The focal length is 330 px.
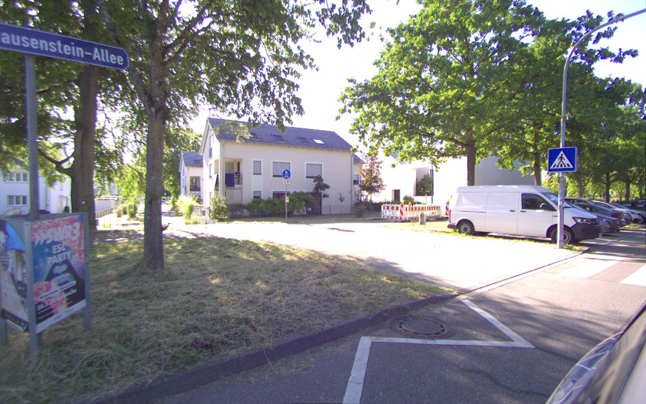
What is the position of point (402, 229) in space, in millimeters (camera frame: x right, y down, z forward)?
(3847, 1401, 15351)

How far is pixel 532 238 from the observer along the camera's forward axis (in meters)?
13.0

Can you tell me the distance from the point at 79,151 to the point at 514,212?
1751 cm

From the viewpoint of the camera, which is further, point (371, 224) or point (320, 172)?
point (320, 172)

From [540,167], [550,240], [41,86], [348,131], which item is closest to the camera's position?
[41,86]

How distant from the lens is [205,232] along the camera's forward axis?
45.0 feet

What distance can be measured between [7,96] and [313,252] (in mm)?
14327

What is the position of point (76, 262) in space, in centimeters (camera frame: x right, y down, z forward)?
(-490, 124, 675)

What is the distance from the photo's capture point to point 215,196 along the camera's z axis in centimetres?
3308

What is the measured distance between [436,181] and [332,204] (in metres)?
20.9

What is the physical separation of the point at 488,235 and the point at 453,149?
995 centimetres

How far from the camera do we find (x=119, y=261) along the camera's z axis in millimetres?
6599

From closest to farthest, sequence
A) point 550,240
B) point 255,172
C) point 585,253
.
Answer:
point 585,253, point 550,240, point 255,172

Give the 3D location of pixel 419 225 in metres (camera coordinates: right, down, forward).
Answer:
(5.35, 1.37, 17.73)

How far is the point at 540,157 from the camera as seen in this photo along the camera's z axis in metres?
26.7

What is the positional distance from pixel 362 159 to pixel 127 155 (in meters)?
26.8

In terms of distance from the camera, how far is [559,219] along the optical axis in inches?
454

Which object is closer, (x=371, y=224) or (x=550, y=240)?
(x=550, y=240)

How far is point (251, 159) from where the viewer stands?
3202cm

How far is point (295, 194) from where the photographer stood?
3103 cm

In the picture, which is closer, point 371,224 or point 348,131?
point 371,224

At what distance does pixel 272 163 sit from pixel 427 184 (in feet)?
93.1

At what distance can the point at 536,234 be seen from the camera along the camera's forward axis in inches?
479
